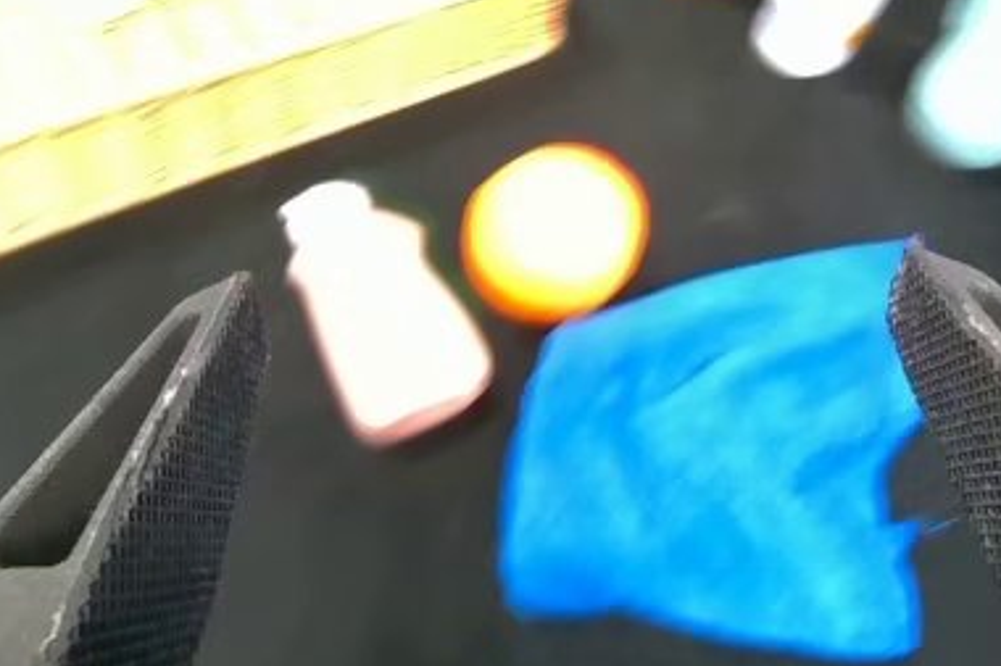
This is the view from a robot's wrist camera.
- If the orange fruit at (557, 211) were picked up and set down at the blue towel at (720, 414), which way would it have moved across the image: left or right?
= right
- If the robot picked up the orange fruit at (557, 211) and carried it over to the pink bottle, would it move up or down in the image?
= down
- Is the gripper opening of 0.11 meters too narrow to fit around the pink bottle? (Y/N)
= N
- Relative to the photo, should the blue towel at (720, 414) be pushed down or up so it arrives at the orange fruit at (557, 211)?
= up
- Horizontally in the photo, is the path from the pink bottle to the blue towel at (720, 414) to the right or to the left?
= right
